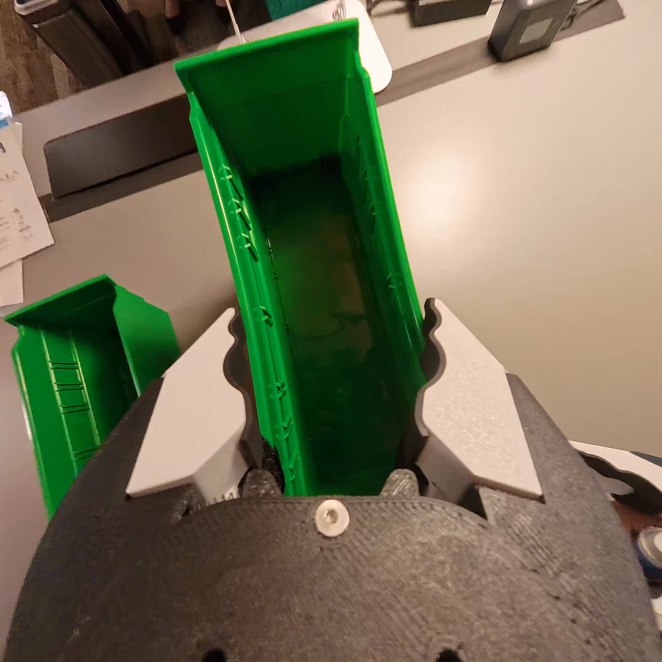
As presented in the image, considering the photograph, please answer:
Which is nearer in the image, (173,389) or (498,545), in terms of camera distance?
(498,545)

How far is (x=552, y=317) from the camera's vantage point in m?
0.32

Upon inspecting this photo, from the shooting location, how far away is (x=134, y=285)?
366 millimetres

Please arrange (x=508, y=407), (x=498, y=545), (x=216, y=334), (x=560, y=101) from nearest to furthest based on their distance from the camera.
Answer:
1. (x=498, y=545)
2. (x=508, y=407)
3. (x=216, y=334)
4. (x=560, y=101)

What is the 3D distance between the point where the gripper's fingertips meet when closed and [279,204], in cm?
13.0

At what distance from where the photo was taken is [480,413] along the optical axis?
0.244 feet

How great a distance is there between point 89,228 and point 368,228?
41.1 cm

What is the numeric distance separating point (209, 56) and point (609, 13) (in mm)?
567

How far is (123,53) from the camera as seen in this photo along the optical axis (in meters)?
1.43

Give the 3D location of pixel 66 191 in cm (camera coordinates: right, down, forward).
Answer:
(-37.4, -19.8, 39.4)

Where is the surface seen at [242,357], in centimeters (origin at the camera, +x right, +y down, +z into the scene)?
(-3.4, 1.0, 10.7)

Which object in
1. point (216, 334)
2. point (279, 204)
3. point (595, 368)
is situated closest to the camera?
point (216, 334)

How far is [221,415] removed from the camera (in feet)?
0.24

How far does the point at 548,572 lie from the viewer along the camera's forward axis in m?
0.05

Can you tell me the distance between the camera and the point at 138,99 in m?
0.41

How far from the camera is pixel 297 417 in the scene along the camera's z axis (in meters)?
0.19

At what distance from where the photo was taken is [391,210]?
0.483ft

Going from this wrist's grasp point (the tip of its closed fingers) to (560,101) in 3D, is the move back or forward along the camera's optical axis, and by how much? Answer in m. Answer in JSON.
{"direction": "forward", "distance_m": 0.209}

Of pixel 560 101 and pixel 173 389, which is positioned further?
pixel 560 101

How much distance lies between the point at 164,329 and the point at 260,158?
8.94 inches

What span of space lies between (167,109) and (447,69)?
1.306ft

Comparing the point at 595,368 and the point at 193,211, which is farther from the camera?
the point at 193,211

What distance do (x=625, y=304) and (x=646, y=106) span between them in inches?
10.35

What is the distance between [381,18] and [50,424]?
0.64 metres

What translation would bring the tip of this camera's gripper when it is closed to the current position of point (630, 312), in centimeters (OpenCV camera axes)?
(34.1, -0.5, 16.5)

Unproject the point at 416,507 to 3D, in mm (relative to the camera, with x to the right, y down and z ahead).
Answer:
(16, 33, 52)

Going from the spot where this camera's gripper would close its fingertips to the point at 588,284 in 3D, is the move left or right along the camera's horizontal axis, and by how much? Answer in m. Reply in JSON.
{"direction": "right", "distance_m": 0.300}
